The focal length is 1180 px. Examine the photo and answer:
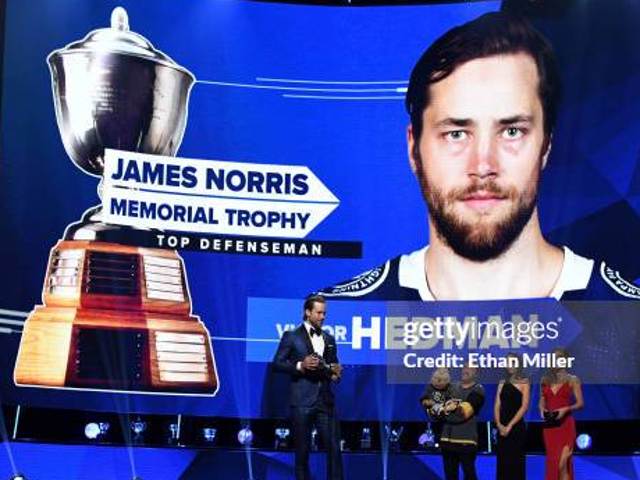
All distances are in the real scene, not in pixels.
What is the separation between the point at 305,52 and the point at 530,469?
463cm

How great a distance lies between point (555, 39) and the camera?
11.6m

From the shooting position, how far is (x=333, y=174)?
460 inches

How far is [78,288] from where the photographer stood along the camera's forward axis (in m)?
10.9

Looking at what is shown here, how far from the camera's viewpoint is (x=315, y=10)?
11.9 meters

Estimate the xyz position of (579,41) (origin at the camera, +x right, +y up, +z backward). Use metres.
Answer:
(2.54, 1.95, -11.55)

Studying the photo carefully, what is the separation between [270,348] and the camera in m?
11.4

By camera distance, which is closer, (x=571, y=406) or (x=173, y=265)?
(x=571, y=406)

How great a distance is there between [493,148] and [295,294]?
93.6 inches

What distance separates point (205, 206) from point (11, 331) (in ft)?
7.18

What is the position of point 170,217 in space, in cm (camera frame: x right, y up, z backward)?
(-145, 22, -1137)

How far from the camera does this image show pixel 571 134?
37.4 feet

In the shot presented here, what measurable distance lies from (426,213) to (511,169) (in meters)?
0.93

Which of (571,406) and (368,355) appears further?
(368,355)

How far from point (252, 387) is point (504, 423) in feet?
9.85

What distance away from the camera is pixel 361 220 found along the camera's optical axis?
11.6 m

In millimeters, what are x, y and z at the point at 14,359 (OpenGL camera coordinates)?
(-2780, -1089, -10681)

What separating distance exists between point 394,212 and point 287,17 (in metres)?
2.25

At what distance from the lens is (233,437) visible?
11216 millimetres

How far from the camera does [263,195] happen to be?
11569mm

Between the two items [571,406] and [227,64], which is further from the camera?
[227,64]
